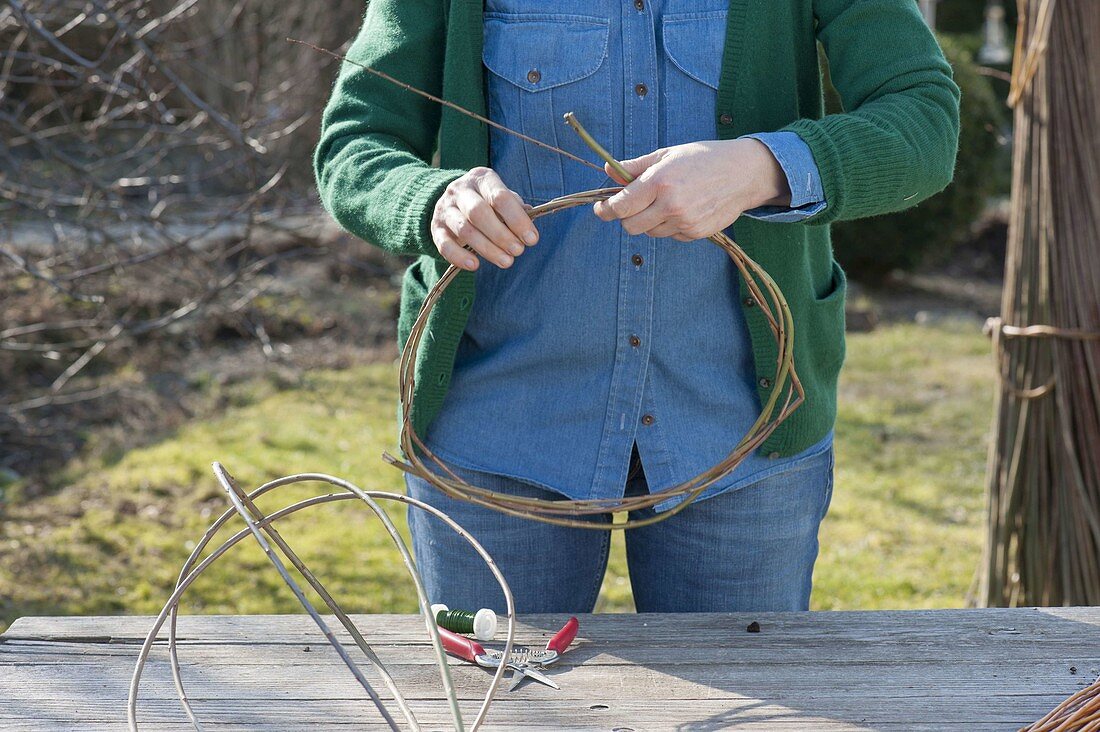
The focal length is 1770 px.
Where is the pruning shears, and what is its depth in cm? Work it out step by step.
Position in the image: (518, 656)
Endpoints: (447, 652), (564, 652)
Size in the image = 564 - 447 = 117 px
Physical size ≈ 10.4 cm
Depth = focal length * physical size / size in the image = 1770 * 10.4 / 117 = 157.3 cm
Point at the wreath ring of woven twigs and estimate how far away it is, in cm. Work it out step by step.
Position in the image: (591, 507)
Endpoints: (396, 465), (792, 329)
Size in the image = sqrt((792 - 396)^2 + (465 - 329)^2) = 419 px
Physical size ≈ 36.8 cm
Depth = focal length * physical size / size in the image = 1770 * 36.8 / 419 = 155.5 cm
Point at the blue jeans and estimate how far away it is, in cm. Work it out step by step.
Position in the image: (659, 555)
Endpoints: (418, 558), (814, 542)
Size in the image = sqrt((814 - 418)^2 + (558 - 542)^2) = 396 px
Physical size ≈ 38.4 cm
Depth = focal length * physical size / size in the image = 1770 * 38.4 / 396 = 171.6 cm
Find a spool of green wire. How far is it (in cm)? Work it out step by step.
Position in the image: (466, 621)
Endpoints: (432, 613), (495, 627)
Size in the image = sqrt((495 - 432)^2 + (627 - 613)^2) = 65 px
Physical size ≈ 5.9 cm
Depth = focal length * physical size / size in the image = 1770 * 5.9 / 65 = 160.7 cm
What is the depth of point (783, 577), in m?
1.720
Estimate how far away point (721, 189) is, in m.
1.429
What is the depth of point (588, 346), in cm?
166.0
